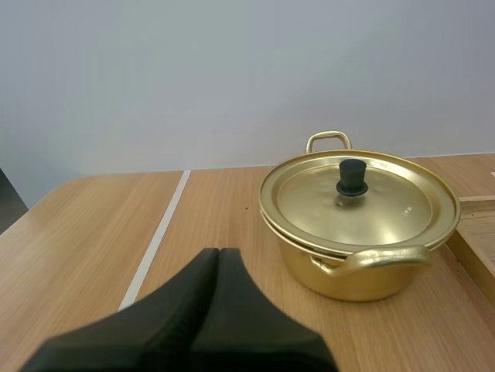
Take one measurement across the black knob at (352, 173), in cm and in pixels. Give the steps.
Actual size ~ 3.2 cm
Endpoints: (352, 159), (352, 196)
Size in pixels = 196 - 159 = 37 px
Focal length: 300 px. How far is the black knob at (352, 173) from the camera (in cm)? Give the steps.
Depth = focal length * actual size / size in pixels = 300 * 3.2 / 37 = 25.9 cm
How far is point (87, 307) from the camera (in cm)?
27.3
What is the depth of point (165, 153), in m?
0.484
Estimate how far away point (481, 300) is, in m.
0.247
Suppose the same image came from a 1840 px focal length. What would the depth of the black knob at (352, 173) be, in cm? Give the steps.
Depth = focal length * actual size / size in pixels = 1840 * 3.2 / 37 = 159.1 cm
